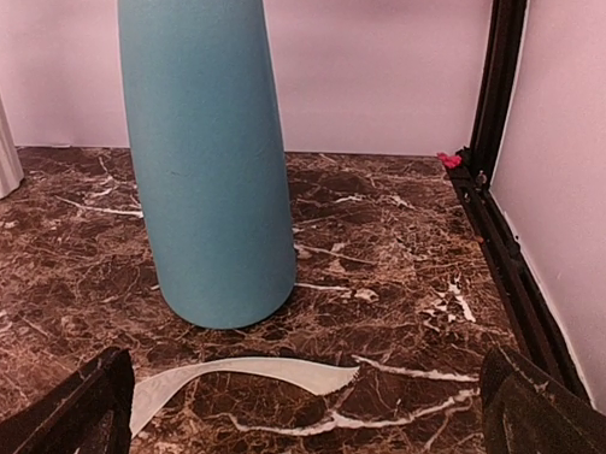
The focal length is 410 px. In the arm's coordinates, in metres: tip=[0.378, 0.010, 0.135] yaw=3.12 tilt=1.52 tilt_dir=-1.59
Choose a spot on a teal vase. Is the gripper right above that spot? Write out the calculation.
Teal vase: at (210, 143)
Spot straight below the gripper: below the image
Gap right in the image ≈ -0.047 m
Gap up in the image ≈ 0.117 m
Image right, in the arm's axes = (cos(yaw), sin(yaw)) = (cos(3.12), sin(3.12)) = (-1.000, 0.022)
Image up, in the arm's axes = (-sin(yaw), cos(yaw)) = (-0.022, -1.000)
Move = gap right × image right + gap up × image up = -0.047 × (-1.000, 0.022) + 0.117 × (-0.022, -1.000) = (0.044, -0.118) m
New position = tip + move = (0.378, 0.010) + (0.044, -0.118) = (0.422, -0.108) m
Length of the move = √(0.044² + (-0.118)²) = 0.126 m
Lined up (within 0.02 m)? 0.126 ≥ 0.02, so no
